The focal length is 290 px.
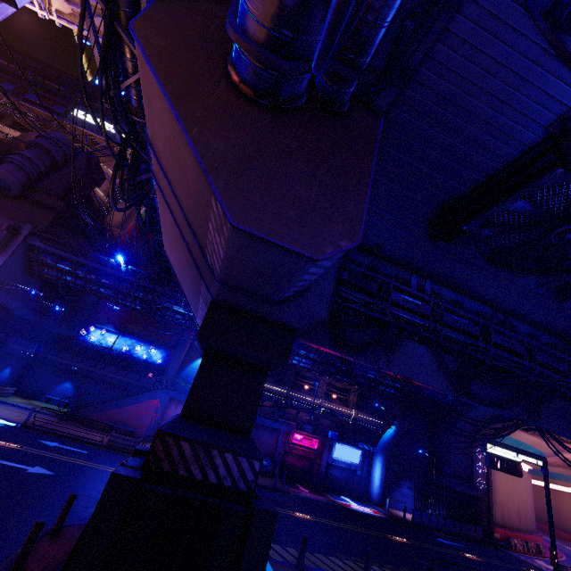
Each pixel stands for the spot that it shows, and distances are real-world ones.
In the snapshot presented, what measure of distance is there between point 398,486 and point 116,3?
41.1 m

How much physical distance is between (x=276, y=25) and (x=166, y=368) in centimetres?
4230

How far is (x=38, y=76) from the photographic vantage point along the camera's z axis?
161ft

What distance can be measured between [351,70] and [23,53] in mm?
70388

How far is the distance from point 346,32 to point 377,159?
4713 mm

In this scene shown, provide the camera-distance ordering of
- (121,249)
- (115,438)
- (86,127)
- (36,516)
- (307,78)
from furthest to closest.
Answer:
(86,127)
(121,249)
(115,438)
(36,516)
(307,78)

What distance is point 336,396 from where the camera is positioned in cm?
4041

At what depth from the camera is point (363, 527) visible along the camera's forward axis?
66.1ft

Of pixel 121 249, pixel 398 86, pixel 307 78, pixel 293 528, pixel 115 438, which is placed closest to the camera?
pixel 307 78

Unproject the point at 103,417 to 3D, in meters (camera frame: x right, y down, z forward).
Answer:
(-16.66, 12.16, 26.20)

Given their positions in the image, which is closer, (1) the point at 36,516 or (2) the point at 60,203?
(1) the point at 36,516

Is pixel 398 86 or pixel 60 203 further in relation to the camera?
pixel 60 203

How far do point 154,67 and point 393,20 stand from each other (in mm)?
4933

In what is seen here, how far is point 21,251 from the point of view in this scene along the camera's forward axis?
23250 millimetres

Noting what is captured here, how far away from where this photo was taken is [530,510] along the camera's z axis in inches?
1359

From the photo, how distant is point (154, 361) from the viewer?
4053cm

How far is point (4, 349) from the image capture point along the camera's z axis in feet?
85.4

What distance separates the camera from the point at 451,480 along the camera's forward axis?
29.4 metres

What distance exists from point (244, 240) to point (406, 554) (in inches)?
869

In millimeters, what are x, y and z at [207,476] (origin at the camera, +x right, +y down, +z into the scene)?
(-2004, 4912, 7328)

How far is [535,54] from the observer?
6.00m

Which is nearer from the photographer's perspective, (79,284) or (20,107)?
(79,284)

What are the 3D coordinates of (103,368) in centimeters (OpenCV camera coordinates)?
(-2107, 953, 3297)
